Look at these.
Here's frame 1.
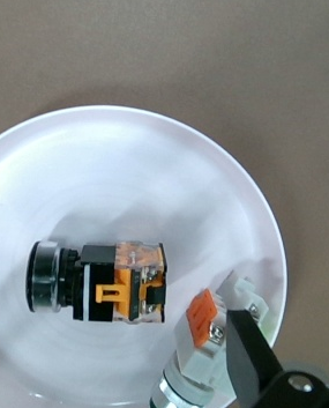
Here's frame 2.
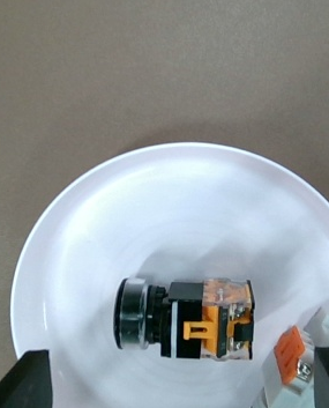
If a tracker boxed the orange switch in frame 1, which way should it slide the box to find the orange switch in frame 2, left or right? right
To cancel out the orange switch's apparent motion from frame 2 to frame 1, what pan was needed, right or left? left
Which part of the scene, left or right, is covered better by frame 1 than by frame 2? right
